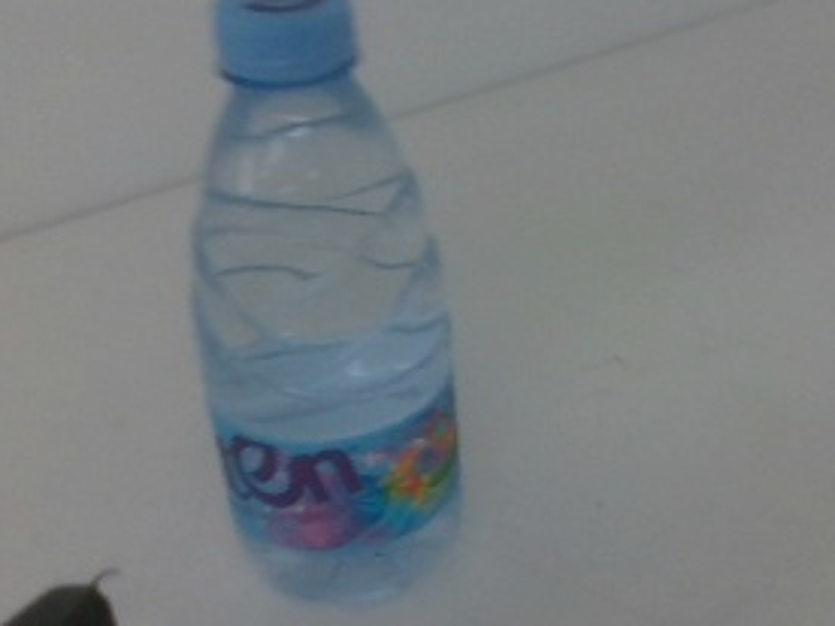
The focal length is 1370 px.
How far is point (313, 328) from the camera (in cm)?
32.3
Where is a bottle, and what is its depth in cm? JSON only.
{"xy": [319, 267], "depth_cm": 31.7}
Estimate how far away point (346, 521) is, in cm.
36.4
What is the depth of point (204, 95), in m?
0.584
